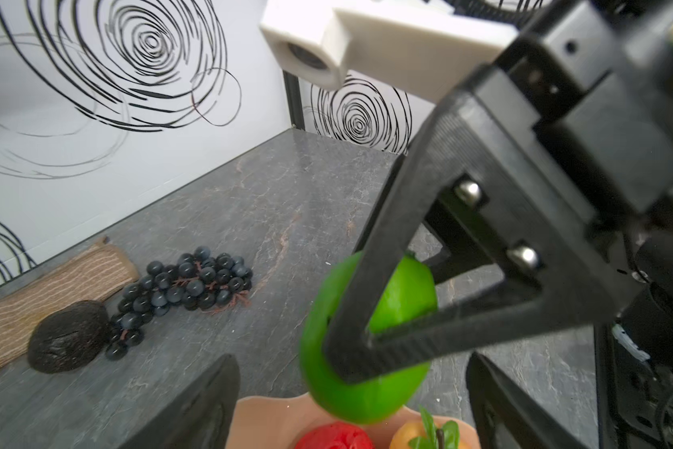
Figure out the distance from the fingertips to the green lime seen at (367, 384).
The straight-line distance between the gripper tips and the green lime seen at (367, 384) is 9 millimetres.
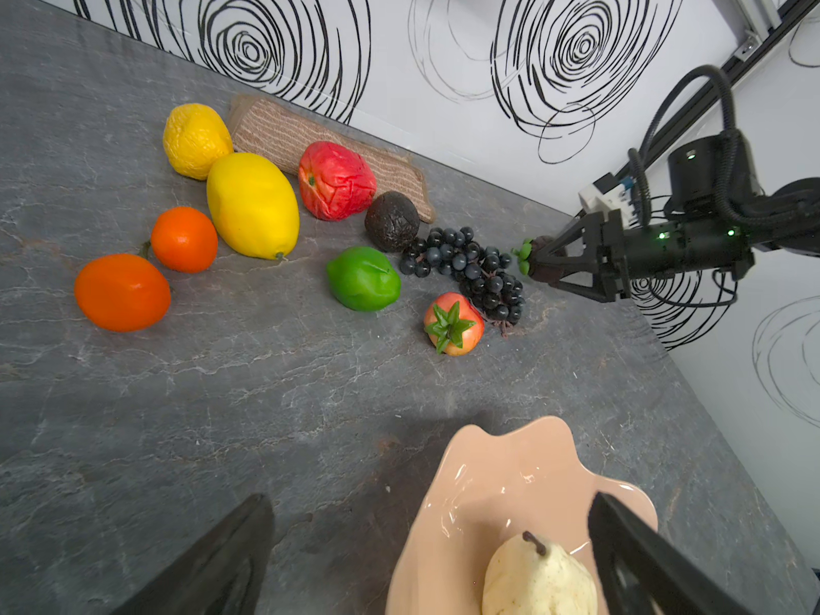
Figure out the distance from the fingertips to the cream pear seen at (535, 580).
The straight-line distance between the gripper tips and the cream pear seen at (535, 580) is 129 millimetres.
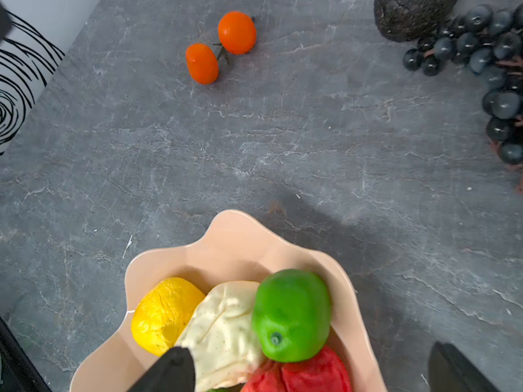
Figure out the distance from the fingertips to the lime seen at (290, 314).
The straight-line distance between the gripper tips and the lime seen at (290, 314) is 95 millimetres.
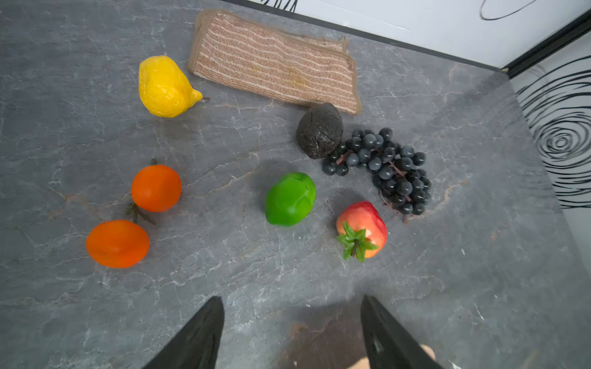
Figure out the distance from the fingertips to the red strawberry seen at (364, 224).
The straight-line distance between the gripper tips and the red strawberry seen at (364, 224) is 161 millimetres.
